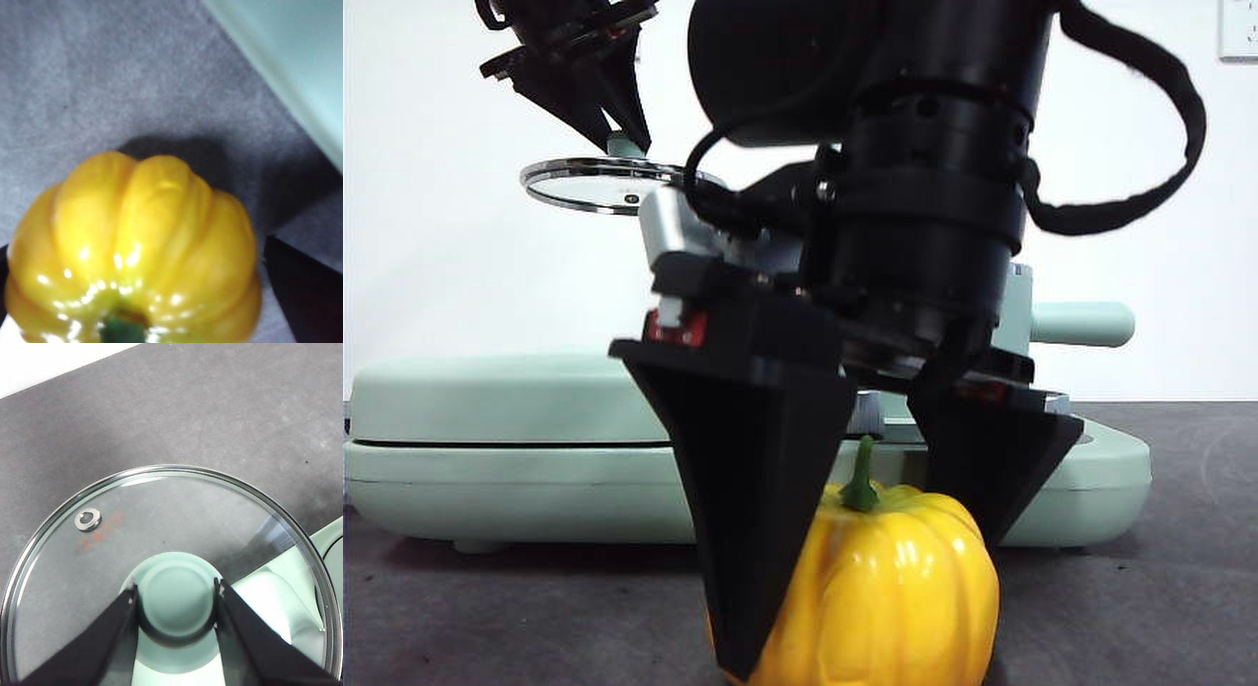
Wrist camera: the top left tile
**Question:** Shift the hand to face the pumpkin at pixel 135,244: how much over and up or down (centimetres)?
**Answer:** Roughly 0.3 centimeters left and 2.6 centimeters up.

